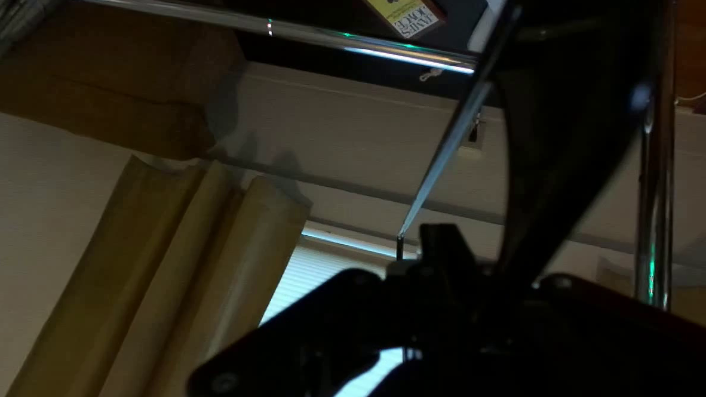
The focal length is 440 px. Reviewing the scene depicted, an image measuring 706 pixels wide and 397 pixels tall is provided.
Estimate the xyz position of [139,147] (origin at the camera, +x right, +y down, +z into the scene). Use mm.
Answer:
(-533, -127, 1100)

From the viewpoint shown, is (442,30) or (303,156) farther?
(303,156)

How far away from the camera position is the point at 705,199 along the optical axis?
1402mm

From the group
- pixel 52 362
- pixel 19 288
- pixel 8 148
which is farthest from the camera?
pixel 8 148

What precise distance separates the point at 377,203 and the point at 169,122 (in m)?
0.607

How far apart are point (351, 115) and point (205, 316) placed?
2.608 ft

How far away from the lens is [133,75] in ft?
3.461

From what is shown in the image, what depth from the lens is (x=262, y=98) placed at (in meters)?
1.533

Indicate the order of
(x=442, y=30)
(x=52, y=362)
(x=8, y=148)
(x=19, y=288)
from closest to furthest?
(x=442, y=30), (x=52, y=362), (x=19, y=288), (x=8, y=148)

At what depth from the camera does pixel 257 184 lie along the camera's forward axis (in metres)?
1.213

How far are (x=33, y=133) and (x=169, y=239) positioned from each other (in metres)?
0.723

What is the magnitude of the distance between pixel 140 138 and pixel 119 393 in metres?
0.592

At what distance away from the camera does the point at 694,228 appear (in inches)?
53.76

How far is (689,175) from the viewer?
56.93 inches

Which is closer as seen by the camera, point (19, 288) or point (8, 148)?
point (19, 288)

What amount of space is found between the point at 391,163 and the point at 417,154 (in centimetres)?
9.0

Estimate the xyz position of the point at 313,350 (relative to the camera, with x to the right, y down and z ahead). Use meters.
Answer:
(-0.009, 0.033, 0.096)

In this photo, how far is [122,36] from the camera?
3.606 ft

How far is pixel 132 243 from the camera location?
1.228 meters

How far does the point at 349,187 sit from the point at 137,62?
66.7 cm

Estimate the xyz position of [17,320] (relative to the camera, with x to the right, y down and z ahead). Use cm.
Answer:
(-95.1, 34.6, 124.4)

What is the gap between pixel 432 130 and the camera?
144.6 centimetres

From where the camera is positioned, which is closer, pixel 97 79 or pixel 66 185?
pixel 97 79
